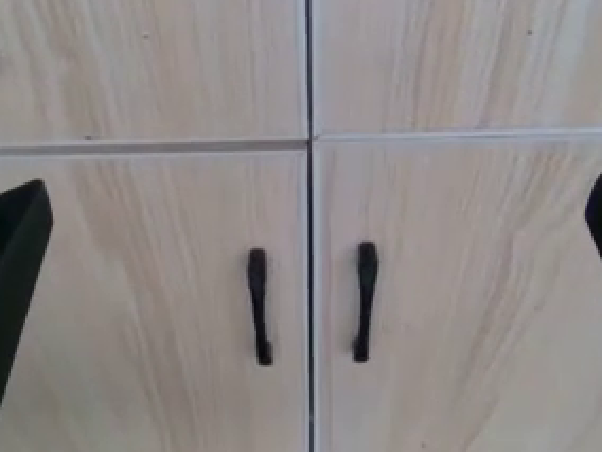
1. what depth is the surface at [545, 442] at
about 692 millimetres
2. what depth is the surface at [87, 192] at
about 445 millimetres
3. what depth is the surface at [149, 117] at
about 398 millimetres
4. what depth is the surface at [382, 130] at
about 417 millimetres
